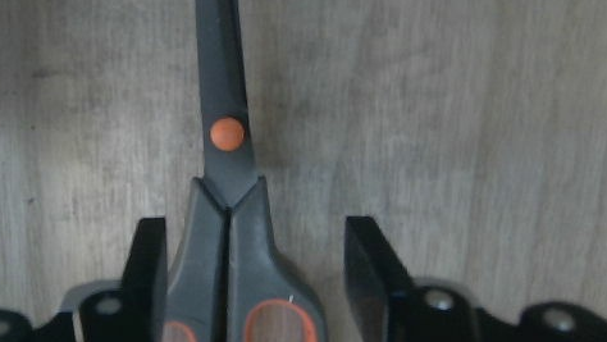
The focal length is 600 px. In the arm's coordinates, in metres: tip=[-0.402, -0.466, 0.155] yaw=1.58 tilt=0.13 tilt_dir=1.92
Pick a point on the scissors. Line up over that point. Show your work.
Scissors: at (232, 273)
Spot straight below the gripper: (246, 214)
Offset right in the picture ≈ -0.004 m
Offset up in the picture ≈ -0.019 m
Picture right, in the arm's axes = (cos(yaw), sin(yaw)) = (cos(1.58), sin(1.58)) = (-0.009, 1.000)
Picture up, in the arm's axes = (-sin(yaw), cos(yaw)) = (-1.000, -0.009)
Move = offset right × picture right + offset up × picture up = -0.004 × (-0.009, 1.000) + (-0.019) × (-1.000, -0.009) = (0.019, -0.004) m
Goal = tip + move = (-0.402, -0.466) + (0.019, -0.004) = (-0.383, -0.470) m
Length of the move = √(0.019² + (-0.004)²) = 0.019 m
Lined up before the move (within 0.02 m)? 0.019 < 0.02, so yes
